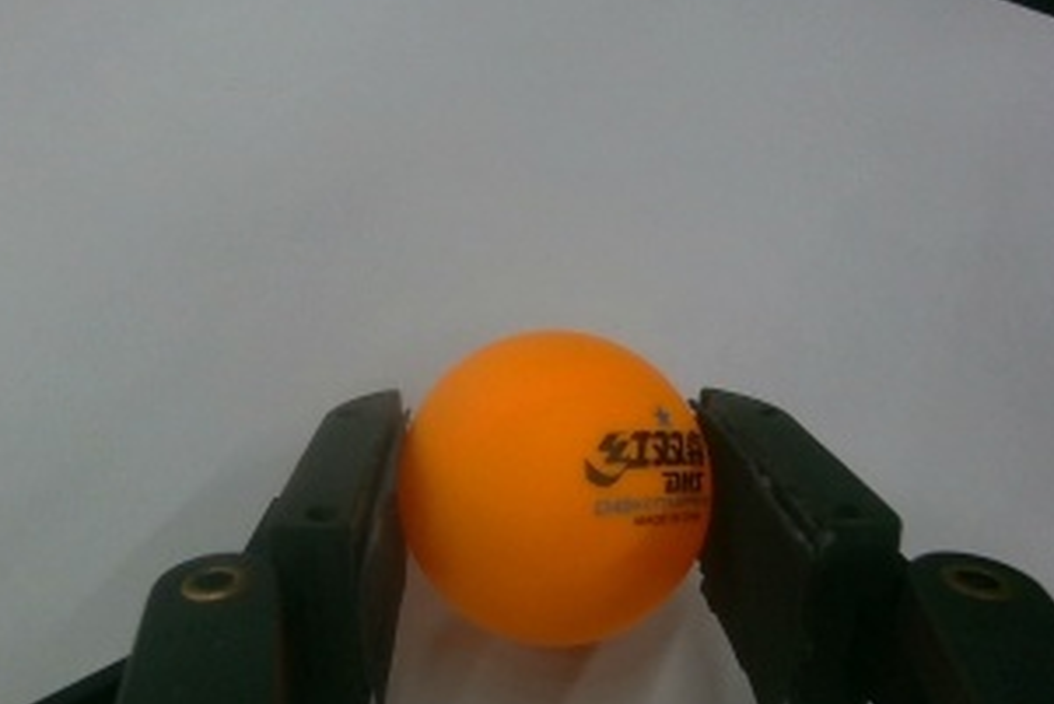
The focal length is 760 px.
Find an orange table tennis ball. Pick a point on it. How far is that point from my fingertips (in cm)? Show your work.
Where the fingertips would meet: at (541, 457), depth: about 11.4 cm
Orange table tennis ball: at (555, 485), depth: about 7.1 cm
Forward = object depth - fingertip depth = 7.1 - 11.4 = -4.3 cm
Right of the fingertips: about -0.2 cm
Down from the fingertips: about 0.0 cm
Distance = sqrt(forward^2 + right^2 + down^2) = sqrt((-4.3)^2 + (-0.2)^2 + 0.0^2) = 4.3 cm
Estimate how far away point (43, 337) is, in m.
0.133
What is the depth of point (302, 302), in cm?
14.3
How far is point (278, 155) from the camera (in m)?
0.167
